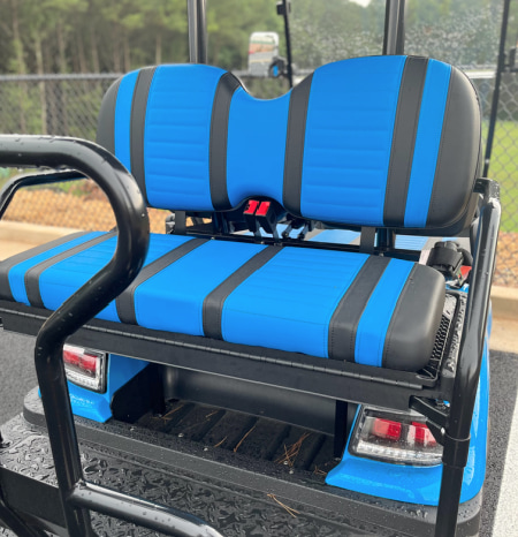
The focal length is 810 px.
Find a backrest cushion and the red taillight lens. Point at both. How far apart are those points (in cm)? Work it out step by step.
Backrest cushion: pixel (302, 142), depth ≈ 210.5 cm
Red taillight lens: pixel (394, 438), depth ≈ 172.9 cm
Difference in the image plane ≈ 71.4 cm
Depth difference = 210.5 − 172.9 = 37.6 cm
Distance = √(difference in the image plane² + depth difference²) = √(71.4² + 37.6²) = 80.7 cm
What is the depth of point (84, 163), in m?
1.338
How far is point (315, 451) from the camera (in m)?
2.030
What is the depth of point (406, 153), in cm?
197.8
